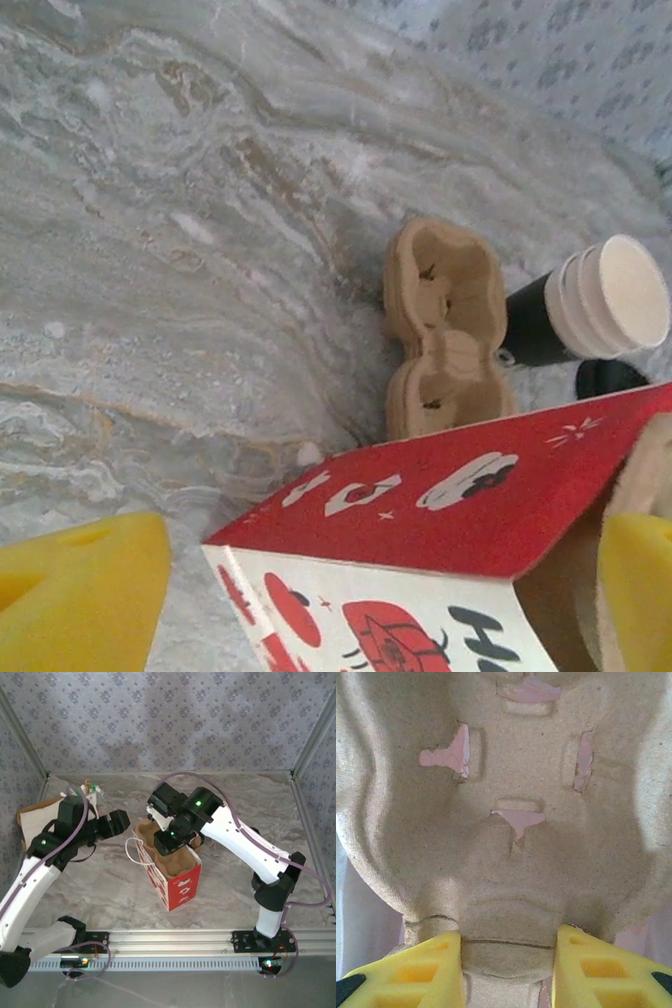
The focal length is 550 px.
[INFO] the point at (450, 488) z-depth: 184 mm.
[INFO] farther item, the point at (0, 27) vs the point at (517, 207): The point at (517, 207).
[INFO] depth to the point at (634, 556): 78 mm.
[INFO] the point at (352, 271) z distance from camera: 452 mm.
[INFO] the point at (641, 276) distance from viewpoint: 407 mm.
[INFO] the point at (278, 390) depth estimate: 391 mm.
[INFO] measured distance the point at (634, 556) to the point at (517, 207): 557 mm.
